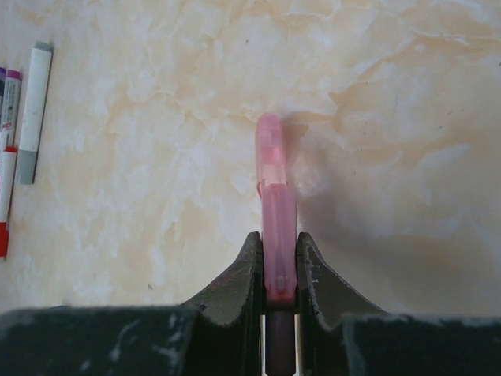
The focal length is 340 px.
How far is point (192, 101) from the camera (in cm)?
19.8
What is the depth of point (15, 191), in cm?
31.9
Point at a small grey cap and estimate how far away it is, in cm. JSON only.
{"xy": [24, 169], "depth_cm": 29.5}
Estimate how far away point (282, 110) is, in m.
0.166
